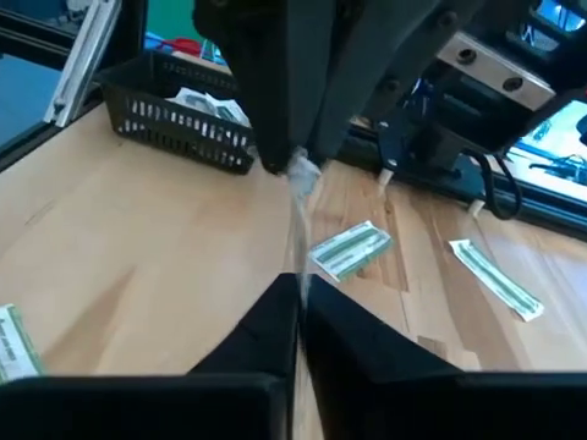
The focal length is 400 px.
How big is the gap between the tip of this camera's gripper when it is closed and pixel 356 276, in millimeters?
202

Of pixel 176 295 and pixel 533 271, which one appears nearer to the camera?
pixel 176 295

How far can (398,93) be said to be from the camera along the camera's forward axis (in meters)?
0.136

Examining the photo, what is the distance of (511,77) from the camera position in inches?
5.61

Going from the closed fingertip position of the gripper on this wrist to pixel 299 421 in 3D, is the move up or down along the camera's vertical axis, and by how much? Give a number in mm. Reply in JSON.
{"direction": "down", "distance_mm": 84}

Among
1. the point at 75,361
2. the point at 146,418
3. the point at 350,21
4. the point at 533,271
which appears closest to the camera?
the point at 146,418

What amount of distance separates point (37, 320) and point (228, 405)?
0.210 meters

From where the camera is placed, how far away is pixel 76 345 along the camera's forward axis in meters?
0.194

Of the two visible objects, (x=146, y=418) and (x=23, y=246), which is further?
(x=23, y=246)

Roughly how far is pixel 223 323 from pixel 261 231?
0.095m

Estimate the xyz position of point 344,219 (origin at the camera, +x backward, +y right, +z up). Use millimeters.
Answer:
(-363, 45, 0)

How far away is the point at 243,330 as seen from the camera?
0.071 meters

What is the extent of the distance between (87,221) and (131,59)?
0.210 meters

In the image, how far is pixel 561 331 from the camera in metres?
0.331

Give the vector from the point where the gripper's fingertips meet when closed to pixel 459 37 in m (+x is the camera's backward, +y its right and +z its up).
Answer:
(-0.024, 0.051, 0.079)

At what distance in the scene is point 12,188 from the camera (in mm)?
263

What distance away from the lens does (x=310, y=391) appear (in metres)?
0.218

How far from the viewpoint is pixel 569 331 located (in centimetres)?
33.4

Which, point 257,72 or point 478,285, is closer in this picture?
point 257,72

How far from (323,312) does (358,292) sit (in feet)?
0.718

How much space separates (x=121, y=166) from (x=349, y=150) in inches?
9.45

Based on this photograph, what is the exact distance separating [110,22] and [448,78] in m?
0.339

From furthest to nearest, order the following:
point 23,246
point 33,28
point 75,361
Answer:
point 33,28, point 23,246, point 75,361

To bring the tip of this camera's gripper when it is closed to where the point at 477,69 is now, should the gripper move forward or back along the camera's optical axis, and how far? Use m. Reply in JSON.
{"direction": "forward", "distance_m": 0.032}

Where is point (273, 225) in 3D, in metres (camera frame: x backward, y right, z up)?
(-0.322, -0.017, -0.005)

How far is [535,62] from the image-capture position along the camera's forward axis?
0.146 meters

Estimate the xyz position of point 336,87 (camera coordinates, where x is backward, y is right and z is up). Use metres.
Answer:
(-0.082, 0.009, 0.027)
